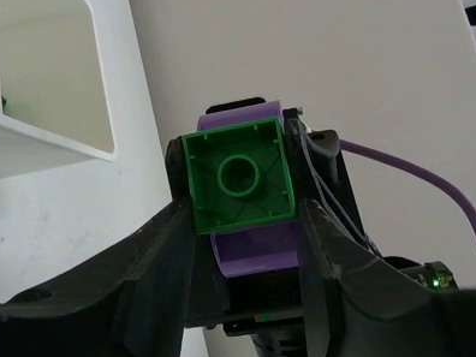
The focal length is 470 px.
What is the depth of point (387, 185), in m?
0.749
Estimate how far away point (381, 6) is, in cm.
78.8
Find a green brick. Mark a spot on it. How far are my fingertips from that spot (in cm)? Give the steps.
Where the fingertips would meet: pixel (252, 207), depth ≈ 14.9 cm
Green brick: pixel (239, 182), depth ≈ 15.0 cm
Forward = object depth - fingertip depth = 15.0 - 14.9 = 0.1 cm
Right of the fingertips ≈ -0.4 cm
Down from the fingertips ≈ -0.8 cm
Total distance = sqrt(forward^2 + right^2 + down^2) = sqrt(0.1^2 + (-0.4)^2 + (-0.8)^2) = 0.9 cm
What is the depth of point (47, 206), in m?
0.410
